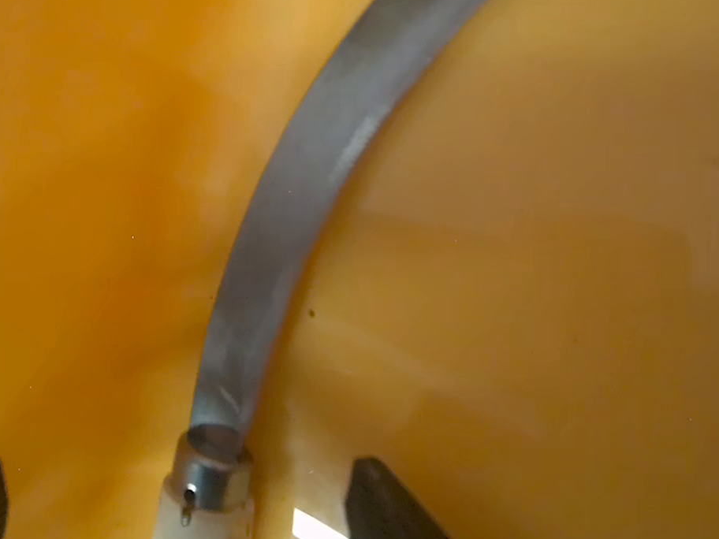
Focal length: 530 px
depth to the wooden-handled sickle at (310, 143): 3.9 in
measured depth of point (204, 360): 4.3 in
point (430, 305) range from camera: 4.4 in
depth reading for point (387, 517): 3.5 in
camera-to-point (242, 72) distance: 4.2 in
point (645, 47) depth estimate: 3.8 in
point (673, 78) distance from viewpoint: 3.8 in
